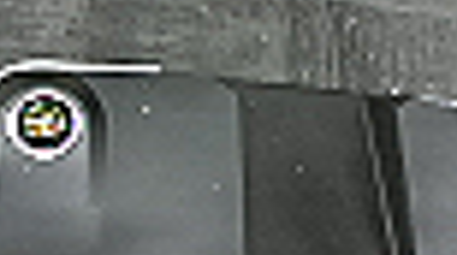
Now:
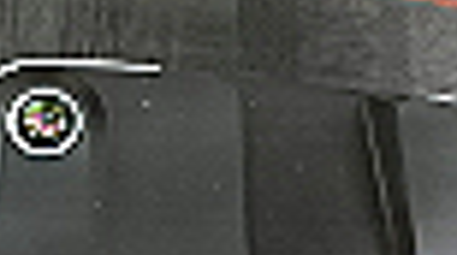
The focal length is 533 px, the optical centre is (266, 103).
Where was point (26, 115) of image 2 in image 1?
moved
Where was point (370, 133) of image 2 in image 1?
moved
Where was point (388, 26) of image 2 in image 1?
out of view
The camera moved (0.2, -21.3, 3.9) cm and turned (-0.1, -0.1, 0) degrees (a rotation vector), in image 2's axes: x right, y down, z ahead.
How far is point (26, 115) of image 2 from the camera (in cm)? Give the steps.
Match in image 1: it moved, so can't triangulate
Depth ≈ 41.7 cm
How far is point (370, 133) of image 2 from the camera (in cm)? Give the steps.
Match in image 1: it moved, so can't triangulate
Depth ≈ 59.6 cm
